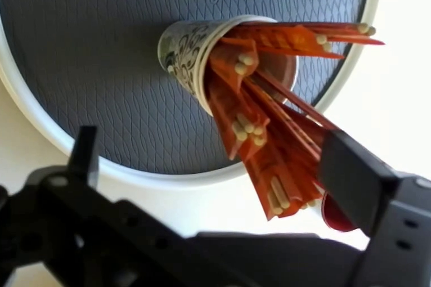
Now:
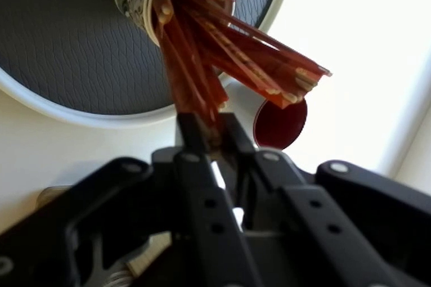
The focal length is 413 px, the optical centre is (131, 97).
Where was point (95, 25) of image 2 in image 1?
[153, 76]
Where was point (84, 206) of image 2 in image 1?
on the gripper
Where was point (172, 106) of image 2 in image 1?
[227, 169]
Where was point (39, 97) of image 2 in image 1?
hidden
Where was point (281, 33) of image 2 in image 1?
[351, 96]
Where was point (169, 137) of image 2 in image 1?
[220, 202]
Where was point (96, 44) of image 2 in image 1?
[151, 97]
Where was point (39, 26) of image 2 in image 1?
[94, 74]
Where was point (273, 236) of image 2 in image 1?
on the gripper
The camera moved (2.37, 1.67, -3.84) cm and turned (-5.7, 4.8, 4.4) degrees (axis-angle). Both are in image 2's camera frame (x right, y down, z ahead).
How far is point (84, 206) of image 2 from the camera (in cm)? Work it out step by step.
In image 1: it moves with the camera, so can't triangulate
Depth ≈ 10.2 cm
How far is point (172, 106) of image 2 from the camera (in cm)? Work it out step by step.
In image 1: (227, 169)
Lens distortion: small
Corrected for the turn = (227, 169) rotated by (5.7, -4.8, -4.4) degrees = (194, 120)
Shift in x = 194 - 172 = 22 px
Pixels from centre = 194 - 131 = 63 px
Depth = (focal length · move right - pixels from centre · move ahead) / shift = (413 · 2.37 - 63 · (-3.84)) / 22 = (978.81 - (-241.92)) / 22 = 1220.73 / 22 = 55.5 cm
